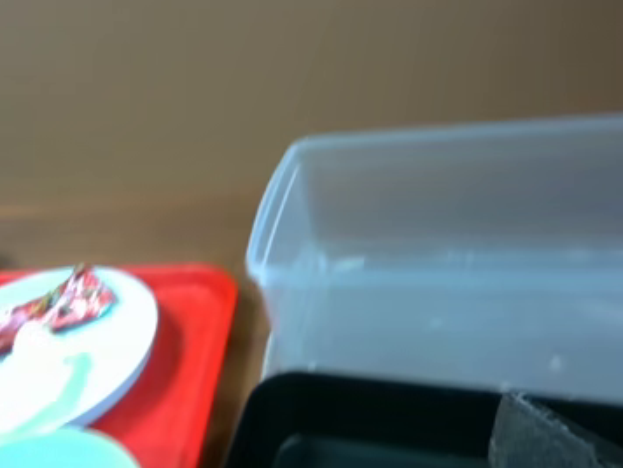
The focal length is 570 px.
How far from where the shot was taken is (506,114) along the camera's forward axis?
592 millimetres

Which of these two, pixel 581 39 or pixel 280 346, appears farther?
pixel 581 39

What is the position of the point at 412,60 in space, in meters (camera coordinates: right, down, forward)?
(0.095, -0.168, 0.566)

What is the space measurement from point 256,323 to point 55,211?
1.106 feet

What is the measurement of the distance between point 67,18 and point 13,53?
3.05 inches

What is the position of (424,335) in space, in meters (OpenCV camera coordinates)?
(0.056, 0.052, 0.309)

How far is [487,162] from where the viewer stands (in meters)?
0.427

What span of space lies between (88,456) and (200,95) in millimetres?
409

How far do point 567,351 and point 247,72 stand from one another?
40.0 centimetres

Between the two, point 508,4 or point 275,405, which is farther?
point 508,4

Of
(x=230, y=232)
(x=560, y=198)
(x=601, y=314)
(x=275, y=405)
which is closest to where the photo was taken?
(x=601, y=314)

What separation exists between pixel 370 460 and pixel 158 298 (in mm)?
214

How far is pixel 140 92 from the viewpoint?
22.96 inches

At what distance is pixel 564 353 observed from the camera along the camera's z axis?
29.7 cm

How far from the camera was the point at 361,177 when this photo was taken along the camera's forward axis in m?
0.444

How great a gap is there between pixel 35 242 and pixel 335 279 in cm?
39.2

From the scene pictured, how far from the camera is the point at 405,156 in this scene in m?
0.431

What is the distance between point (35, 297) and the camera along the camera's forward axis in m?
0.428

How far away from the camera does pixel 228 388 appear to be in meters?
0.353

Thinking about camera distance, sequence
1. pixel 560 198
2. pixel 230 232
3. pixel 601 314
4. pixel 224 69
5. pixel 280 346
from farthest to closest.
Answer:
pixel 224 69, pixel 230 232, pixel 560 198, pixel 280 346, pixel 601 314

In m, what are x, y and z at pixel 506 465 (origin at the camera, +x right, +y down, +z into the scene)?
(0.030, 0.037, 0.098)

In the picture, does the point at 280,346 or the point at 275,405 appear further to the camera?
the point at 280,346

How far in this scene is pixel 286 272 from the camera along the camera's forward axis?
295 millimetres
